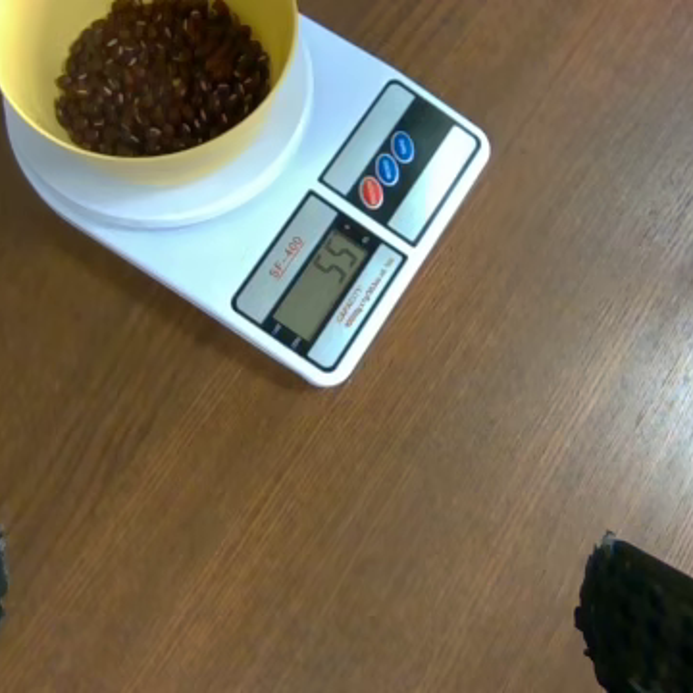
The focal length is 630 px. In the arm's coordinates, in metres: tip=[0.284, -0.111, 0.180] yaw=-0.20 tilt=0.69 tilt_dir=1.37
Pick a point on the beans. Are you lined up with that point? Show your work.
Beans: at (162, 72)
Going straight down, the gripper lands at: (302, 523)
Error right in the picture ≈ -0.063 m
Error up in the picture ≈ 0.194 m
Picture right, in the arm's axes = (cos(yaw), sin(yaw)) = (cos(-0.20), sin(-0.20)) = (0.980, -0.199)
Picture up, in the arm's axes = (-sin(yaw), cos(yaw)) = (0.199, 0.980)
Move = error right × picture right + error up × picture up = -0.063 × (0.980, -0.199) + 0.194 × (0.199, 0.980) = (-0.023, 0.203) m
Goal = tip + move = (0.284, -0.111) + (-0.023, 0.203) = (0.261, 0.092) m
Length of the move = √((-0.023)² + 0.203²) = 0.204 m
Lined up (within 0.02 m)? 0.204 ≥ 0.02, so no
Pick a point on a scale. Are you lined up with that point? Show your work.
Scale: at (351, 239)
Going straight down, the gripper lands at: (302, 523)
Error right in the picture ≈ 0.022 m
Error up in the picture ≈ 0.129 m
Picture right, in the arm's axes = (cos(yaw), sin(yaw)) = (cos(-0.20), sin(-0.20)) = (0.980, -0.199)
Picture up, in the arm's axes = (-sin(yaw), cos(yaw)) = (0.199, 0.980)
Move = error right × picture right + error up × picture up = 0.022 × (0.980, -0.199) + 0.129 × (0.199, 0.980) = (0.047, 0.122) m
Goal = tip + move = (0.284, -0.111) + (0.047, 0.122) = (0.331, 0.011) m
Length of the move = √(0.047² + 0.122²) = 0.131 m
Lined up (within 0.02 m)? 0.131 ≥ 0.02, so no
